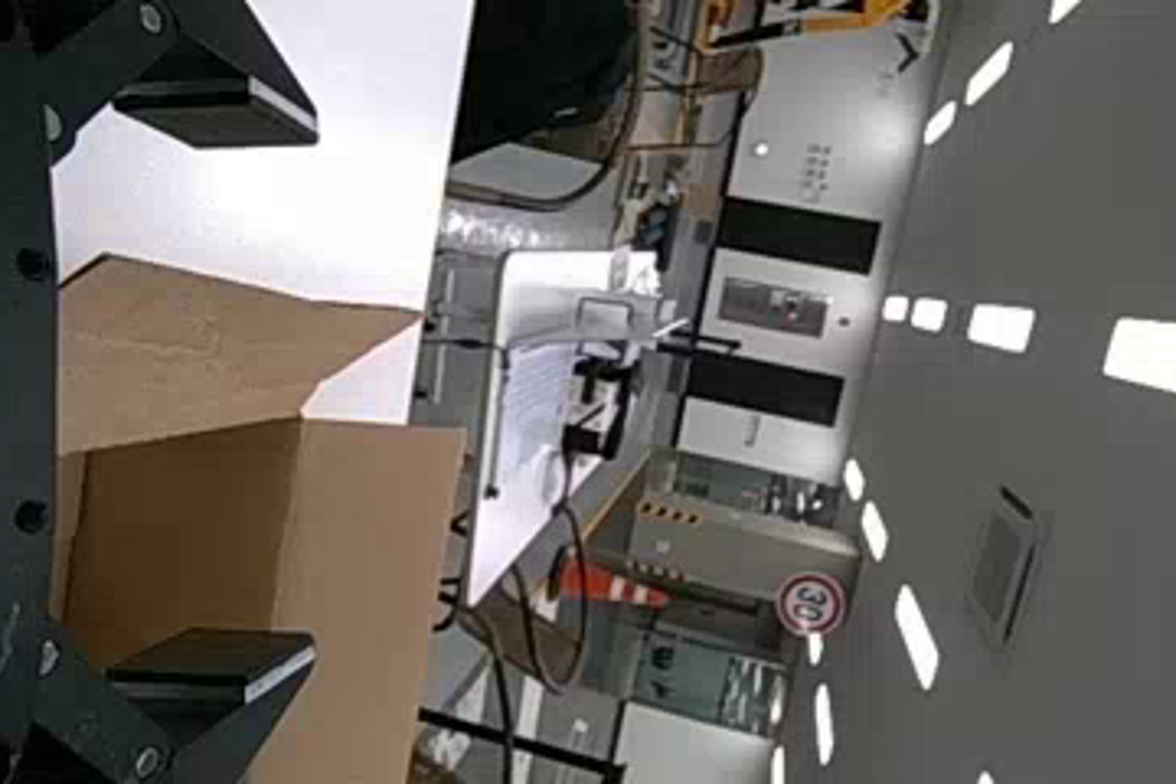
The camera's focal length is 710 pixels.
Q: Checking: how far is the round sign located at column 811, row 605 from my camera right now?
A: 490.8 centimetres, roughly.
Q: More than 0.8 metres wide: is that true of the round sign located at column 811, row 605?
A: nope
